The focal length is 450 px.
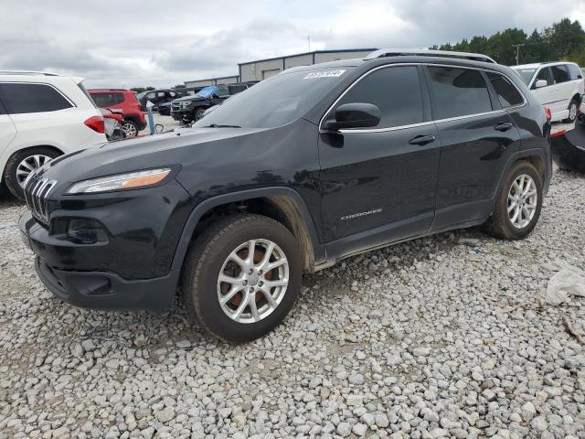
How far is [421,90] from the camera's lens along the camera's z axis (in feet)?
11.7

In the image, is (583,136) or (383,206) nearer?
(383,206)

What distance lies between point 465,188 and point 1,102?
6.33 m

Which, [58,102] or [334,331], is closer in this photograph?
[334,331]

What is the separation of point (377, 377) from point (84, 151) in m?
2.34

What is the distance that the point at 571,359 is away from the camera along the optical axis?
2557mm

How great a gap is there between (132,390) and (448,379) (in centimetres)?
174

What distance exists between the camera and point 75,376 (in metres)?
2.62

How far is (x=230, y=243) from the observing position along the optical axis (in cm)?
257

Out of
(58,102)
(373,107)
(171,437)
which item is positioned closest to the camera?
(171,437)

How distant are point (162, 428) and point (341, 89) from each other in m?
2.35

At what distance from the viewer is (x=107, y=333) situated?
3.02 metres

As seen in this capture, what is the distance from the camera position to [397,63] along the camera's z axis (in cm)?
346

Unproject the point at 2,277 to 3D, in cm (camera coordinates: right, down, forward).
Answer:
(-257, 51, 399)

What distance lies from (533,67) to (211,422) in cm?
1285

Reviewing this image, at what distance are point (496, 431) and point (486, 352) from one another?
0.64 meters

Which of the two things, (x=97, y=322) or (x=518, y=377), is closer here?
(x=518, y=377)

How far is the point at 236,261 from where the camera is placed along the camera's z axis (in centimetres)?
265

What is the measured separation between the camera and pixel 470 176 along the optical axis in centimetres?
379

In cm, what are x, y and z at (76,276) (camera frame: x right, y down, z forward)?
(-116, 31, 241)

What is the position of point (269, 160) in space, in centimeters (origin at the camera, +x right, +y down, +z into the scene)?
(-14, -36, 273)

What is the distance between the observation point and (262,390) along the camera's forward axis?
245 cm

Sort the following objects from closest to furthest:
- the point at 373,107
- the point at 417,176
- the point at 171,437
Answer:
the point at 171,437, the point at 373,107, the point at 417,176
